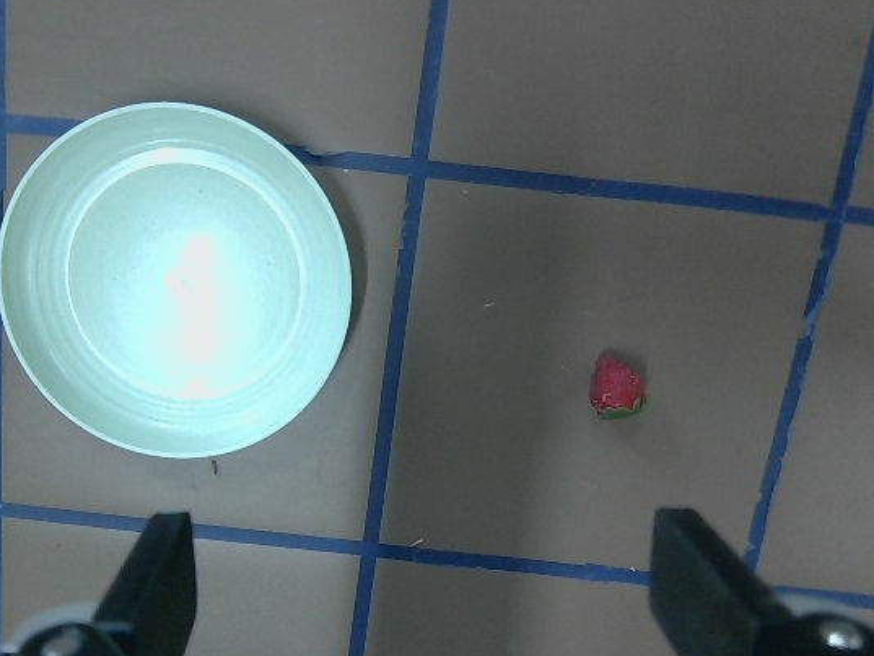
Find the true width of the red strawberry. 2.9 cm.
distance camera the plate 43.8 cm.
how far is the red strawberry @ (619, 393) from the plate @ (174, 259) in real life 26.4 cm.
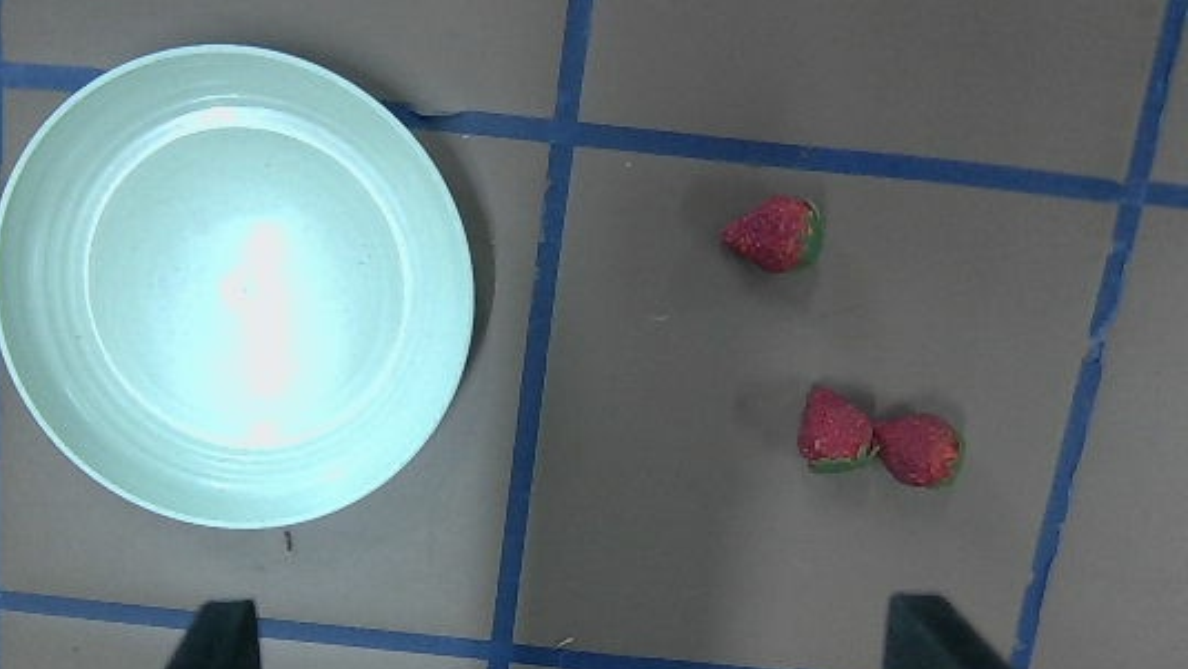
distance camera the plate 43.9 cm.
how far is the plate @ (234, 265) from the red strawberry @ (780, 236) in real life 22.5 cm.
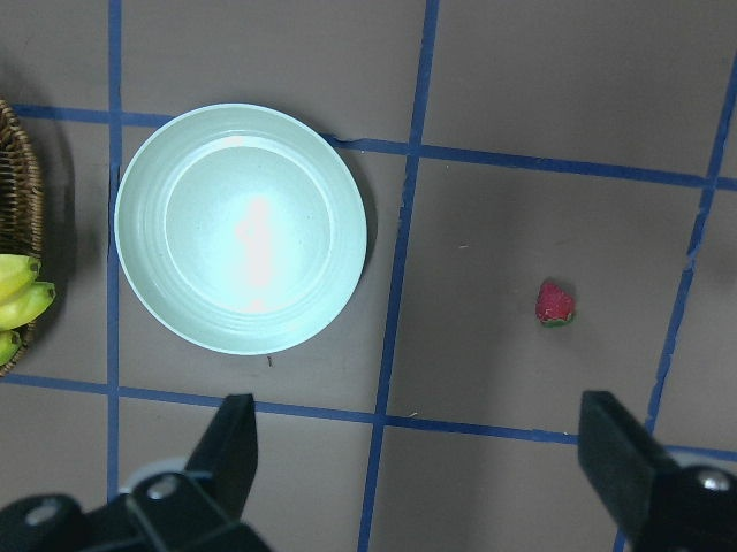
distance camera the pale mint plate 43.7 cm.
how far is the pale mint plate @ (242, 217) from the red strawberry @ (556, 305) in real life 26.3 cm.
